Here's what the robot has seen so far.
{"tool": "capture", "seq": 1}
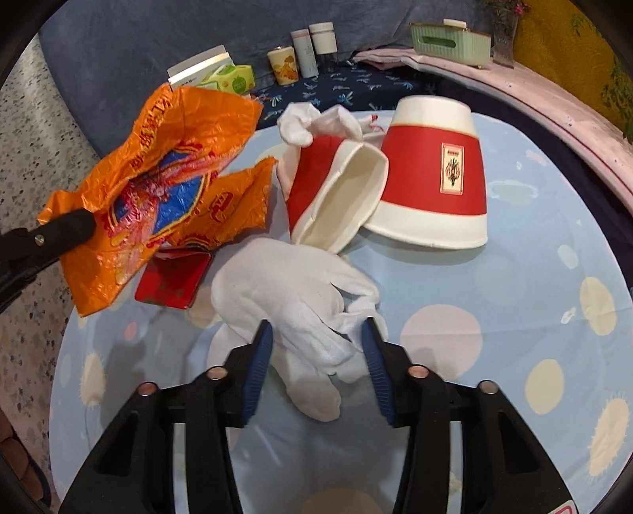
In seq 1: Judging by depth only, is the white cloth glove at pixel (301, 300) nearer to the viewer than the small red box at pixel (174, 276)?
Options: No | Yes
Yes
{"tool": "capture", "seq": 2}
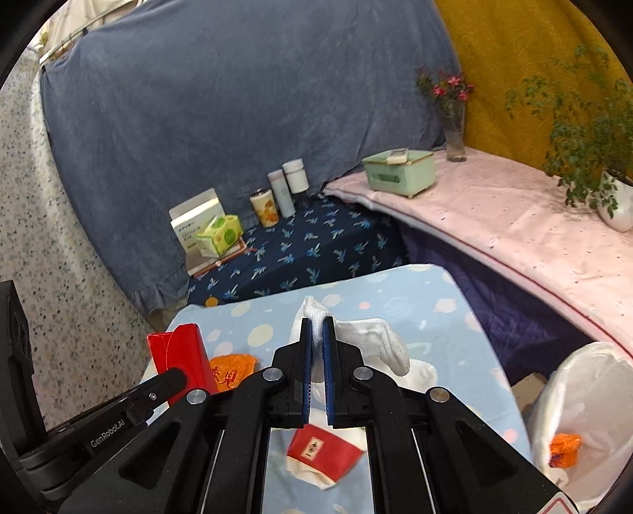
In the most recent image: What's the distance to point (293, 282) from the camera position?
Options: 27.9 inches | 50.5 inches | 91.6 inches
27.9 inches
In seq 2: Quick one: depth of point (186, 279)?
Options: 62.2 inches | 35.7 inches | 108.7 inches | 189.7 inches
35.7 inches
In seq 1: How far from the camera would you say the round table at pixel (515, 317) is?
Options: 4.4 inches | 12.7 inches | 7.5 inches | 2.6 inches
4.4 inches
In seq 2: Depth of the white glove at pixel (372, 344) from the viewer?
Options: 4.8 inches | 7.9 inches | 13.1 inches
4.8 inches
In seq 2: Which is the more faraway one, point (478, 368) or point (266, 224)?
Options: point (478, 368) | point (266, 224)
point (266, 224)
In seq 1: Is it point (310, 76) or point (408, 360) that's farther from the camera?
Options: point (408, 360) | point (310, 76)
point (310, 76)
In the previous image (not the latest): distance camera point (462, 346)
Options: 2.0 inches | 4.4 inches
4.4 inches
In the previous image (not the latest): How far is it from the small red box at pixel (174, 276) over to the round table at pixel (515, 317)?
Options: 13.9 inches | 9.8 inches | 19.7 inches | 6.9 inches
9.8 inches
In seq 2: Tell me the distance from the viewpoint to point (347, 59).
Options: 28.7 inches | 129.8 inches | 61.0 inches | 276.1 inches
28.7 inches
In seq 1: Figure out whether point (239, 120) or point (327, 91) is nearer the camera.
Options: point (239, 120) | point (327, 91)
point (239, 120)
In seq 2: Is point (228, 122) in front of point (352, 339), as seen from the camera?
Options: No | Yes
No
